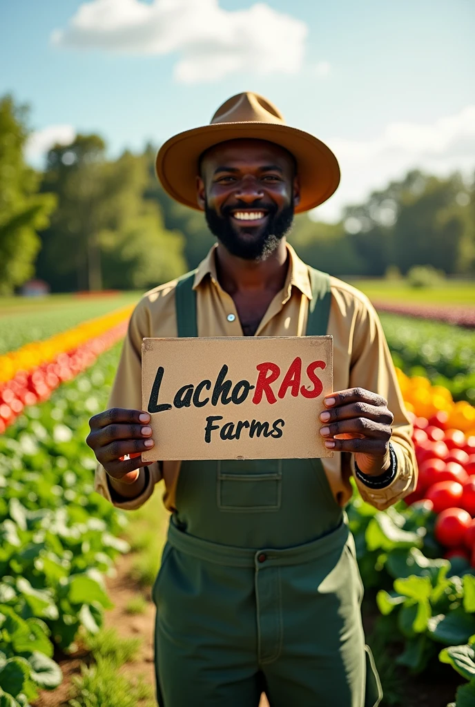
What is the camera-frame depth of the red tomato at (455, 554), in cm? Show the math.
Edges: (445, 553), (469, 554)
Real size across the line of sight ≈ 14.1 cm
Size in pixels = √((469 − 445)² + (554 − 553)²) = 24 px
Focal length ≈ 590 px
Depth = focal length × real size / size in pixels = 590 × 14.1 / 24 = 346.6 cm
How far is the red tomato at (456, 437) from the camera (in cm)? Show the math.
Edges: (443, 440), (466, 440)
Real size across the line of sight ≈ 18.4 cm
Size in pixels = 466 − 443 = 23 px
Depth = focal length × real size / size in pixels = 590 × 18.4 / 23 = 472.0 cm
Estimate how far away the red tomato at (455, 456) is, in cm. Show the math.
Edges: (447, 453), (468, 459)
Real size across the line of sight ≈ 16.0 cm
Size in pixels = √((468 − 447)² + (459 − 453)²) = 22 px
Depth = focal length × real size / size in pixels = 590 × 16.0 / 22 = 429.1 cm
